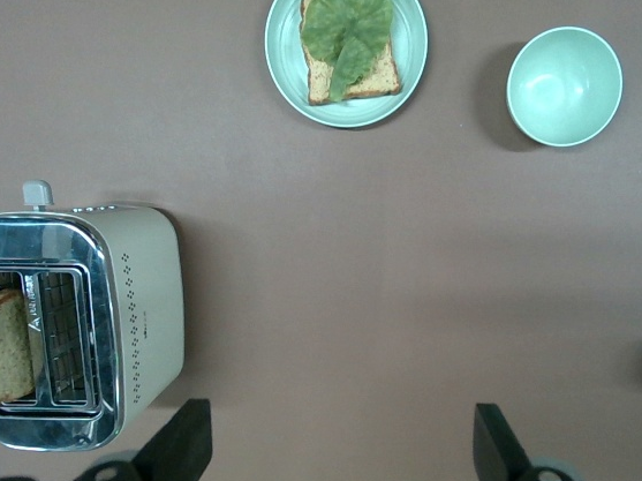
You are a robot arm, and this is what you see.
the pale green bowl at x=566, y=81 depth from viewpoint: 0.557 m
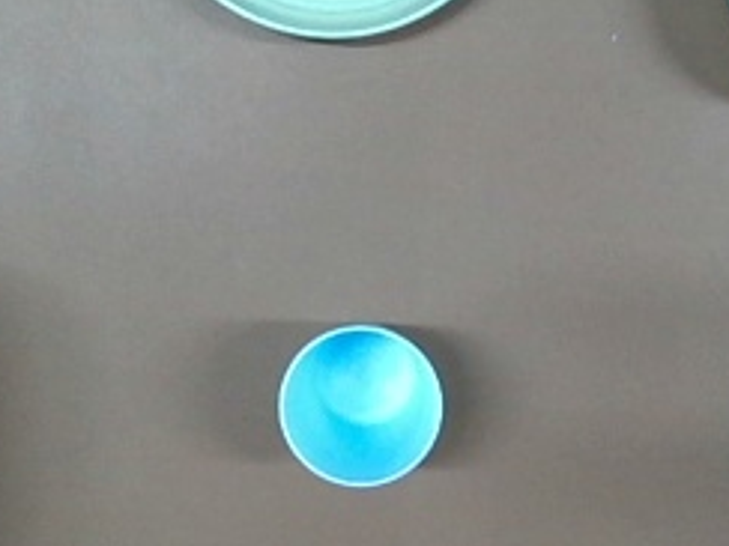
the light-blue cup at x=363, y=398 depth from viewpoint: 0.626 m
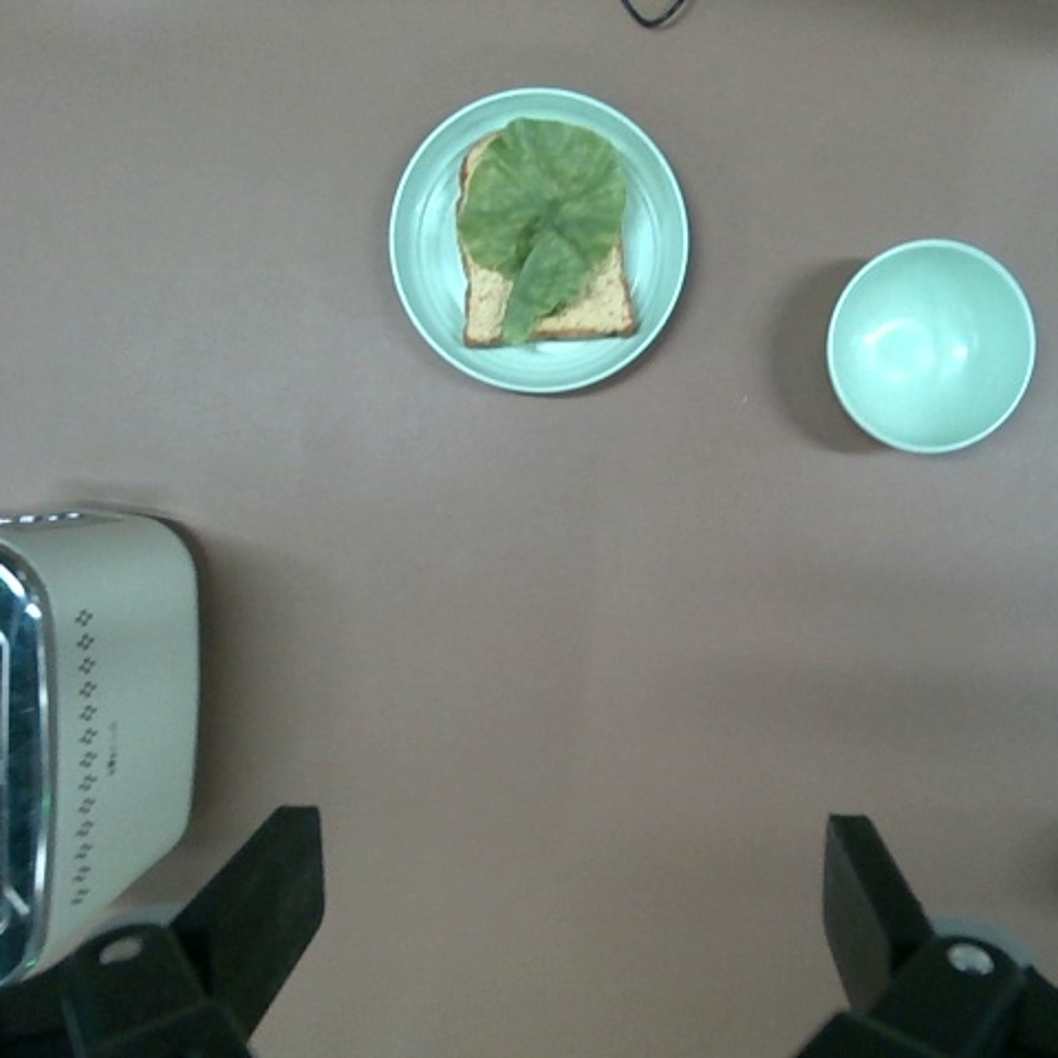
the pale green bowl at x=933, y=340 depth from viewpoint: 0.589 m
